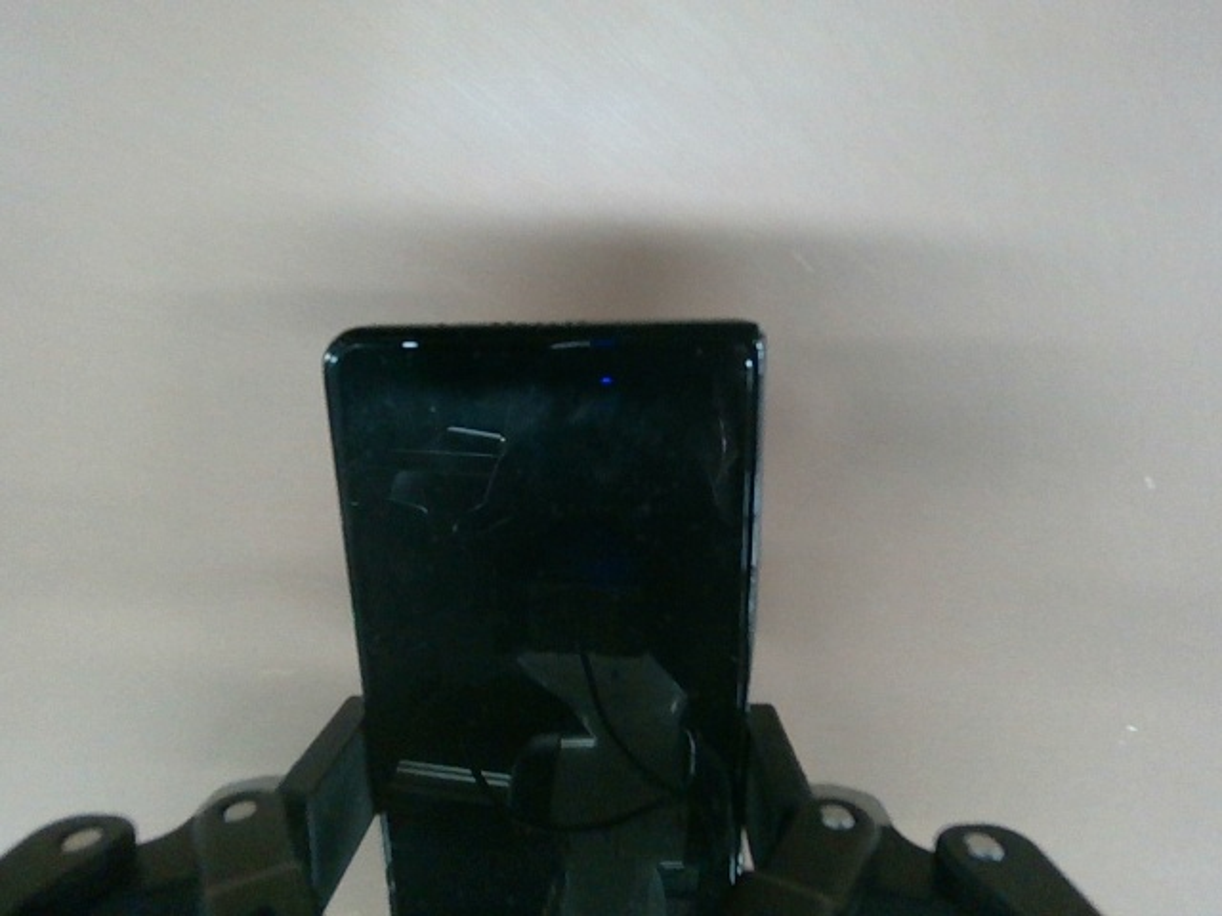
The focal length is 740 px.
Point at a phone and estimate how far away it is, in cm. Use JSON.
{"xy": [548, 481], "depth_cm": 12.0}
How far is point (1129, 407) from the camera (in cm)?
20.0
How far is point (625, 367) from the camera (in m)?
0.115
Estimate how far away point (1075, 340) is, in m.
0.194
